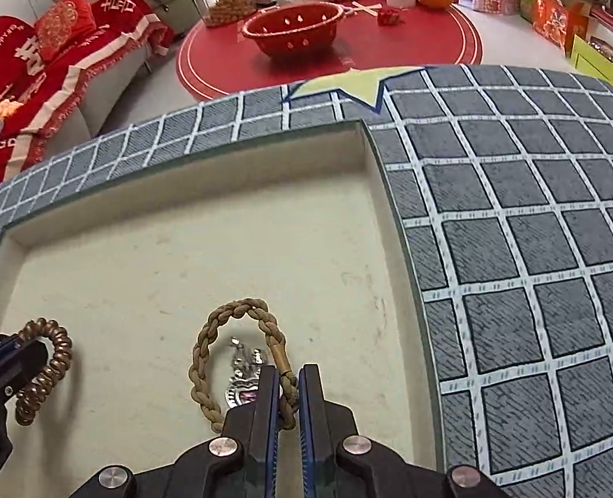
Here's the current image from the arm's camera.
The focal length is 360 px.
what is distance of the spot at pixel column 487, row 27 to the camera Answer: About 152.5 centimeters.
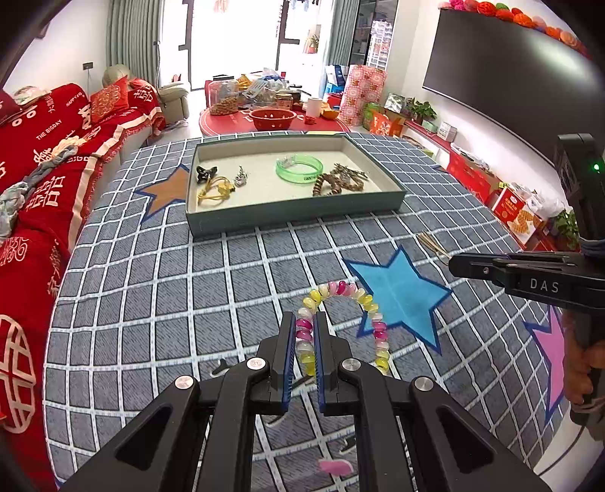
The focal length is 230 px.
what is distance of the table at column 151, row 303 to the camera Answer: About 18.5 centimeters.
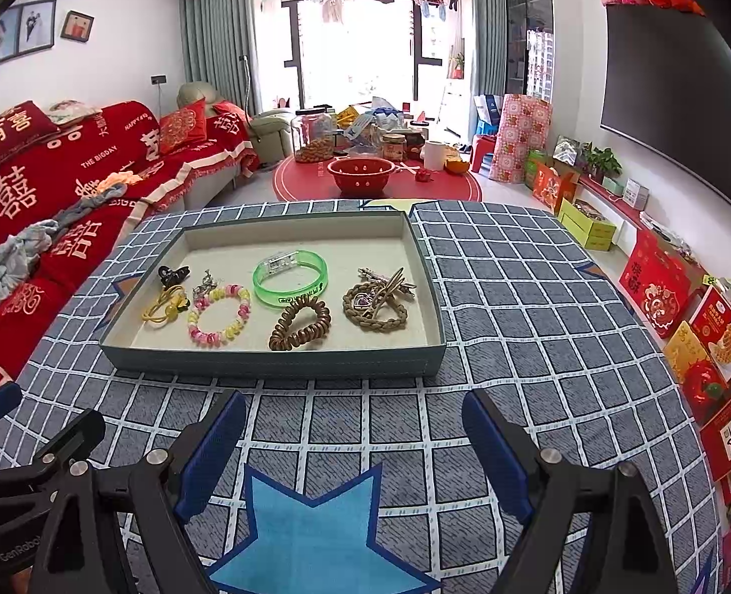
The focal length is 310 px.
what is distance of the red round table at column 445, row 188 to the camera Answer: About 85.0 centimeters.
